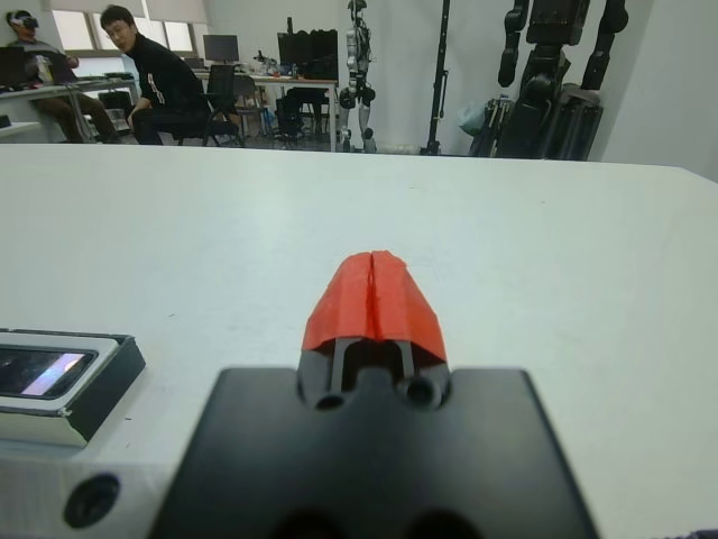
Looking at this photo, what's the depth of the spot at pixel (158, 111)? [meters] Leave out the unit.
1.87
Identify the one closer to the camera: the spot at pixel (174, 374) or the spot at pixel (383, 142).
spot at pixel (174, 374)
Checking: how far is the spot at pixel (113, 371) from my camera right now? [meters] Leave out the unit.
0.15
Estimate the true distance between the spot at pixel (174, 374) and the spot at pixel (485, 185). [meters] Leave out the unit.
0.42
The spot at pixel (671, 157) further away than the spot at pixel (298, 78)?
Nope.
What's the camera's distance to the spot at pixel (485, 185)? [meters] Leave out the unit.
0.45
